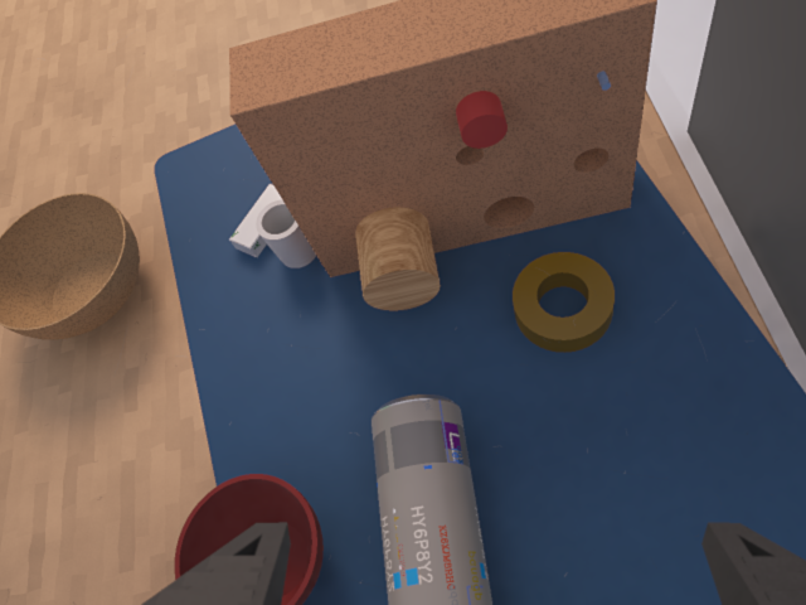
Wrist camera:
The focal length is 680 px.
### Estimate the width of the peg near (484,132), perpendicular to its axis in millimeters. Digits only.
25

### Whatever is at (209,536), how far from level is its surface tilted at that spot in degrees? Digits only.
69

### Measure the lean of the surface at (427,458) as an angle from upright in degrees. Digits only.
74

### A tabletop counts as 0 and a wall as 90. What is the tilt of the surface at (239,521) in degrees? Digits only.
56

